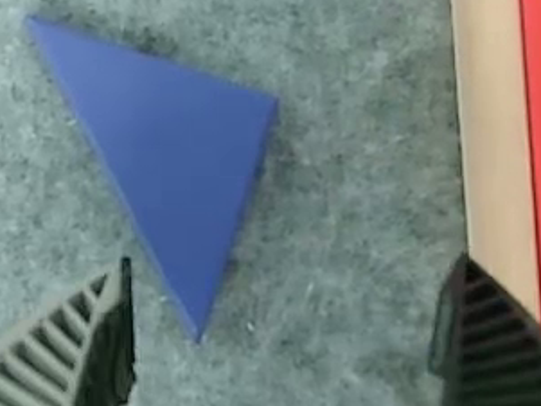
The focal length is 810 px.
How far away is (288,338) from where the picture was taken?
16.2 cm

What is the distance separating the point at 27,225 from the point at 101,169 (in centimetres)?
1.7

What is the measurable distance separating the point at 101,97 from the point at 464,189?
75 mm

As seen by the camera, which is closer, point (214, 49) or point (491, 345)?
point (491, 345)

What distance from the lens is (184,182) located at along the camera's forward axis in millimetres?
147

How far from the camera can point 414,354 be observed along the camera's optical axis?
167 mm

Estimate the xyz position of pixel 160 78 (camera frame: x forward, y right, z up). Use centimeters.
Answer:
(14.5, -2.0, 2.3)

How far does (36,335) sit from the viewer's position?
10.8cm

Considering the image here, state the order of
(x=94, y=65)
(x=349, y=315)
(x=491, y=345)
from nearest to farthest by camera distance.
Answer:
1. (x=491, y=345)
2. (x=94, y=65)
3. (x=349, y=315)

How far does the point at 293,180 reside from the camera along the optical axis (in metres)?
0.161

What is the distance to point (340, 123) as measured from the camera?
16.2cm

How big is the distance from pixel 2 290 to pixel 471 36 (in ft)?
0.333

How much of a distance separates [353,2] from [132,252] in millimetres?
66

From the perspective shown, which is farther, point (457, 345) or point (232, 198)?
point (232, 198)

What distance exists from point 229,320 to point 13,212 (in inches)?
1.83

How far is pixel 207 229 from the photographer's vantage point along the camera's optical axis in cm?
14.8

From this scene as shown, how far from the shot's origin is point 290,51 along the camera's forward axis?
15.9 cm

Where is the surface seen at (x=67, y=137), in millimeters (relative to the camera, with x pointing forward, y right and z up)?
(152, -39, 12)

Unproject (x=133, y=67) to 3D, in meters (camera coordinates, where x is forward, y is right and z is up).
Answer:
(0.144, -0.025, 0.024)

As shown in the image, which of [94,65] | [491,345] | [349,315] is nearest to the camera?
[491,345]

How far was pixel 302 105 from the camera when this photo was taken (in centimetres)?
16.0
